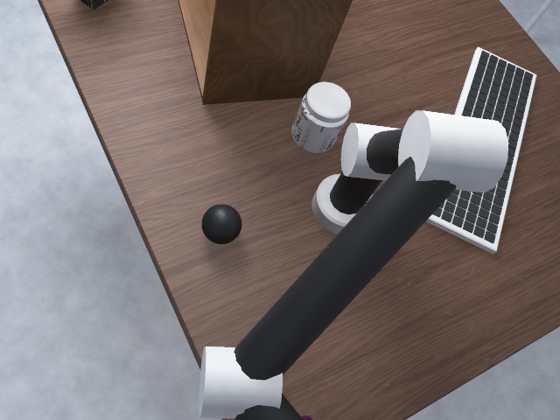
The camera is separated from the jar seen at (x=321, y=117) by 816 mm.
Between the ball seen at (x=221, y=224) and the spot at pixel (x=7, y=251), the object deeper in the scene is the spot at pixel (x=7, y=251).
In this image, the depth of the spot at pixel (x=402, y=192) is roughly 506 mm.
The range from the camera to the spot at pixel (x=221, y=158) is 853 mm.
